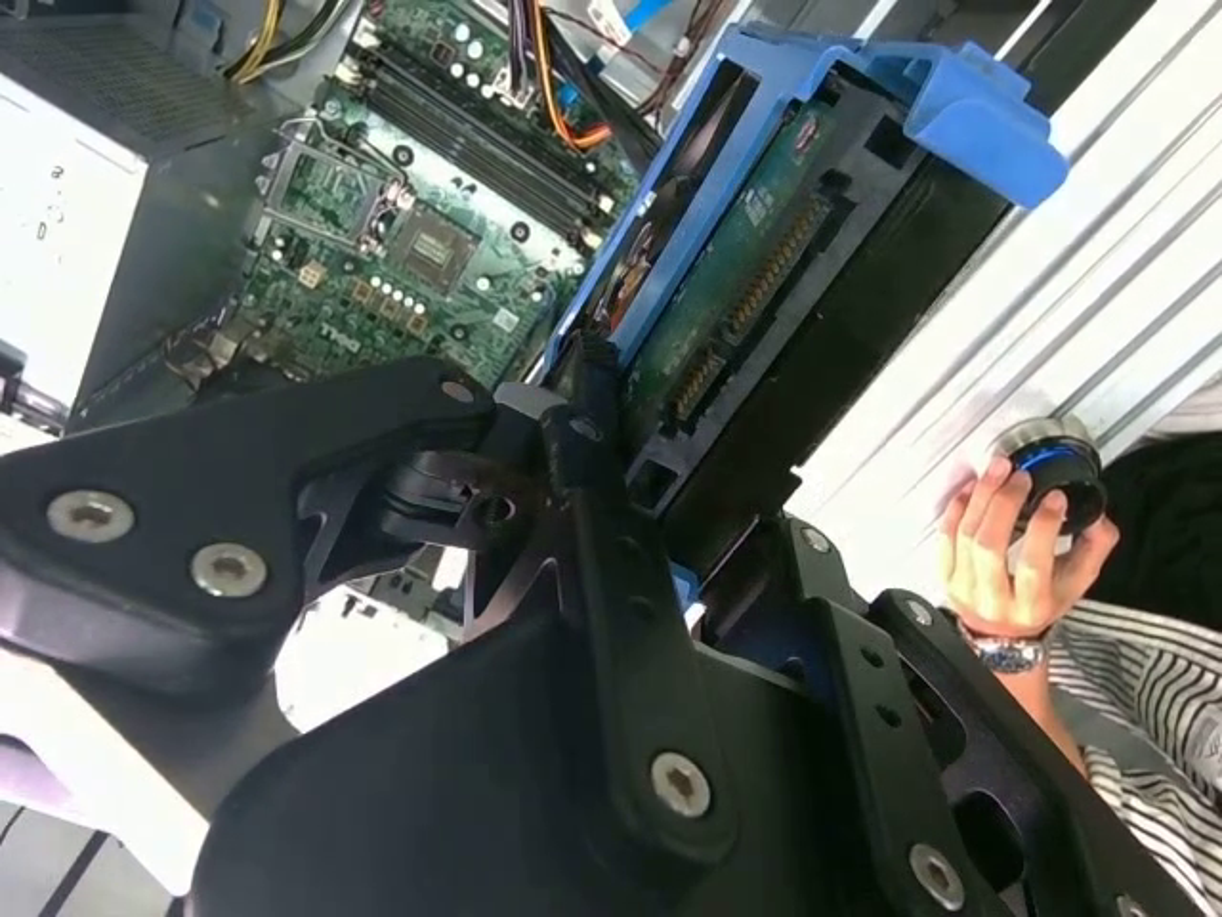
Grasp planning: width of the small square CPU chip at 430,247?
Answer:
roughly 4.3 centimeters
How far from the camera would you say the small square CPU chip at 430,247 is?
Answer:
Maybe 44.0 centimeters.
